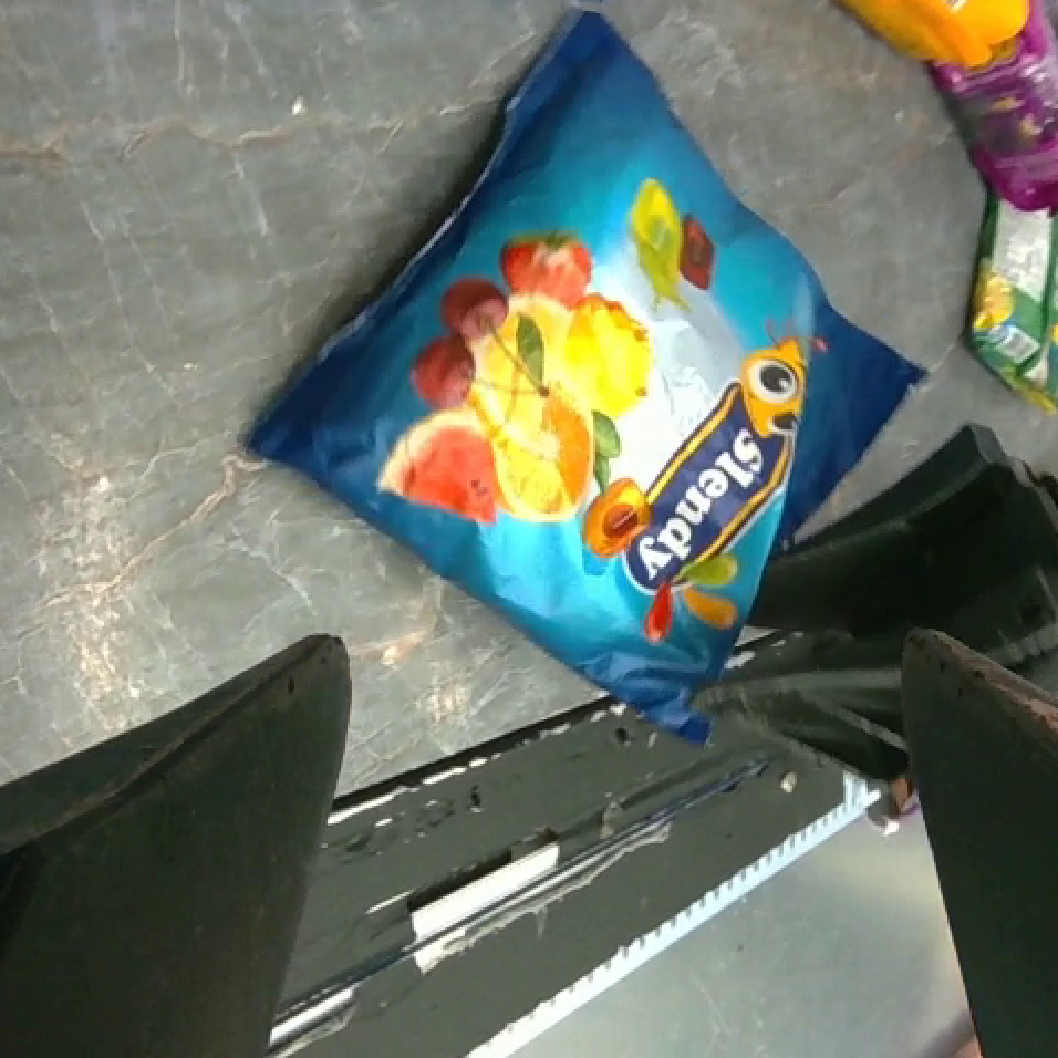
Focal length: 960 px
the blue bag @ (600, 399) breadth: 167 millimetres.
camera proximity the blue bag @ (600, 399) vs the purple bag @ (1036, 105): The blue bag.
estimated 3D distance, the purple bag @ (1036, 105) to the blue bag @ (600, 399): 366 millimetres.
